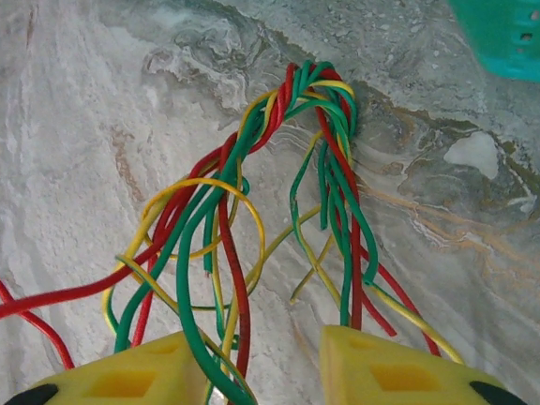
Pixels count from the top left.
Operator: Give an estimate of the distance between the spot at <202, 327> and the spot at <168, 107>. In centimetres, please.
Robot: Roughly 14.3 centimetres.
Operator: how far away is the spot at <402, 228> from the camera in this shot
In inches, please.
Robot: Roughly 6.4 inches.
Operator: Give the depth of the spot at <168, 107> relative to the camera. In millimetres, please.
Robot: Roughly 243 millimetres.
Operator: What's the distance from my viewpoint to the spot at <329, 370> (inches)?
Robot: Roughly 3.4 inches.
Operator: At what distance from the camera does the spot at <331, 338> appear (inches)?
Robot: Roughly 3.3 inches.
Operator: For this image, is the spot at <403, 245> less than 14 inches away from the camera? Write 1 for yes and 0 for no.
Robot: 1
